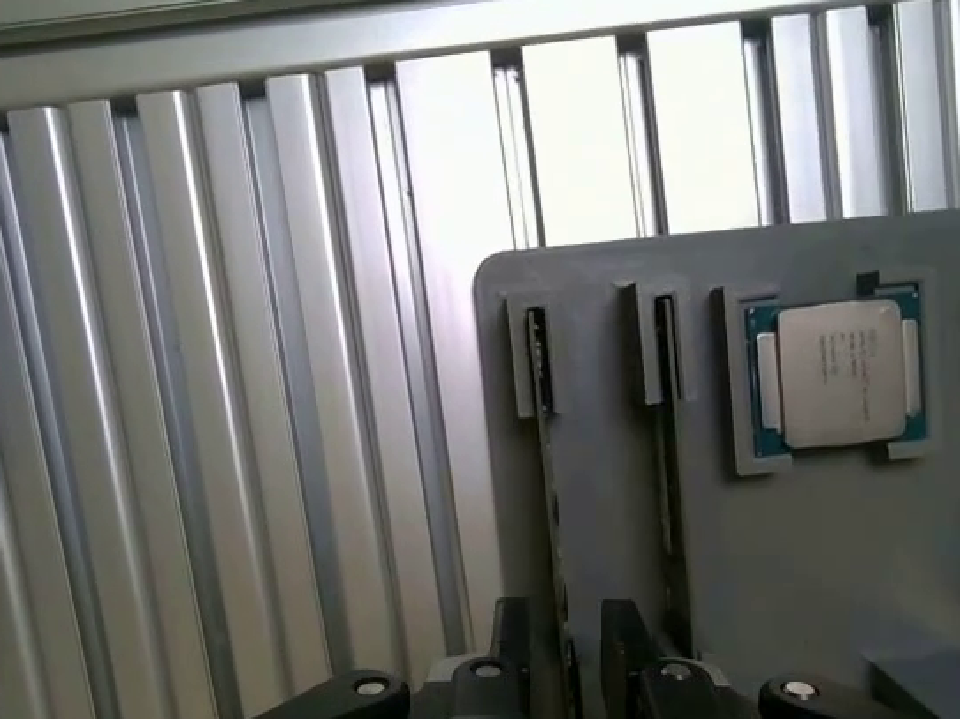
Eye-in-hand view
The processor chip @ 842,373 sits 20.6 cm from the camera.
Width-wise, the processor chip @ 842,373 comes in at 3.7 cm.
